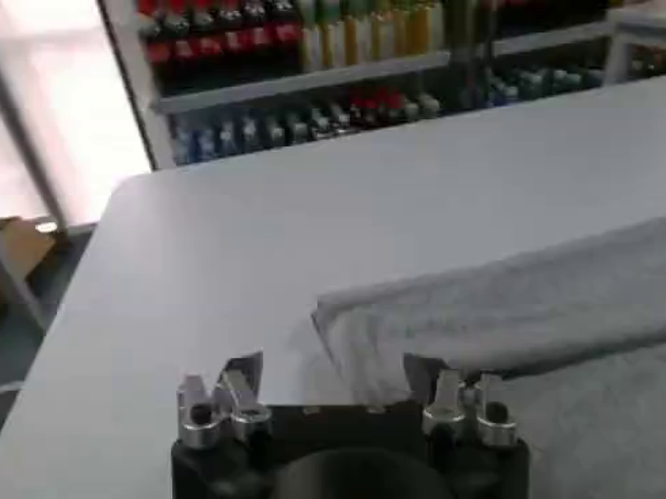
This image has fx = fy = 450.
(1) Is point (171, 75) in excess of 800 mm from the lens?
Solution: yes
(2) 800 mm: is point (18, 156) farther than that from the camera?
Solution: yes
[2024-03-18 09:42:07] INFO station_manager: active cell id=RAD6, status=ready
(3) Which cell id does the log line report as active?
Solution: RAD6
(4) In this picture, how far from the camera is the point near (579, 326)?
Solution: 277 mm
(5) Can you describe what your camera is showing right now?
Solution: Your gripper is over a white table with a piece of grey fabric on it, and shelves of bottled drinks stand in the background.
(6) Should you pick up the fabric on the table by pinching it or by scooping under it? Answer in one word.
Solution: Pinching
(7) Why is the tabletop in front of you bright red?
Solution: It isn't red; it's white.
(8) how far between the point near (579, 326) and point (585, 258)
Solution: 82 mm
